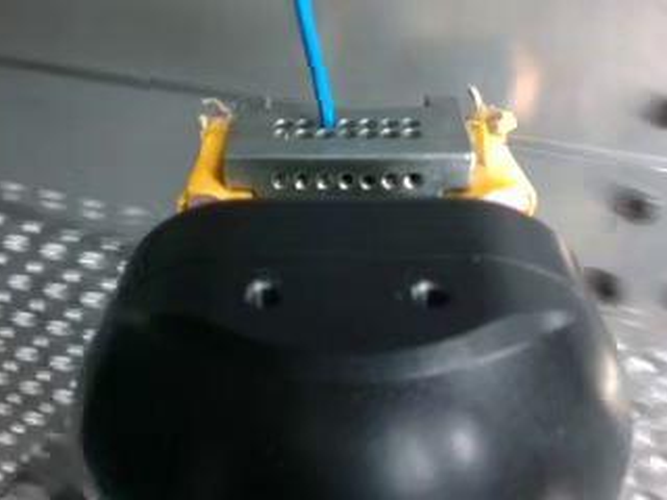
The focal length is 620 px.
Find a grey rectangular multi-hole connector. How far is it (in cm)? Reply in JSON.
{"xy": [394, 151], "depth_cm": 14.1}
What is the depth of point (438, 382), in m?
0.08
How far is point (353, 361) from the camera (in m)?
0.08
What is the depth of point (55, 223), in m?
0.28
